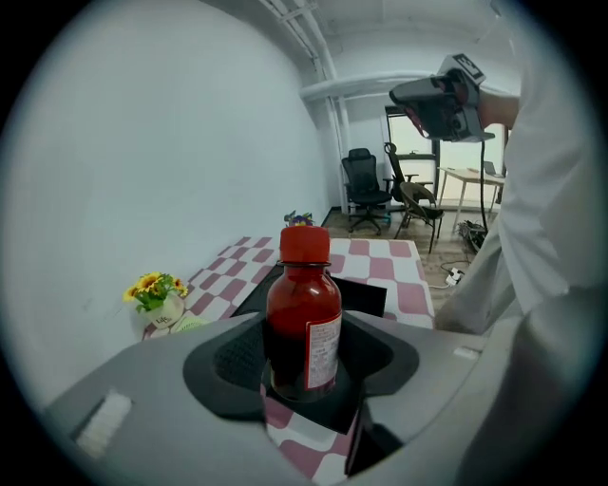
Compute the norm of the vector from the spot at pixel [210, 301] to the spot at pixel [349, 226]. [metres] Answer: 2.14 m
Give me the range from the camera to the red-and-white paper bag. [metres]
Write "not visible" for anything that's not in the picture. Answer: not visible
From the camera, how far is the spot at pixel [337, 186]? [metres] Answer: 2.56 m
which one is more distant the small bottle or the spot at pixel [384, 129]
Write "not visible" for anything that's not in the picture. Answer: The spot at pixel [384, 129]
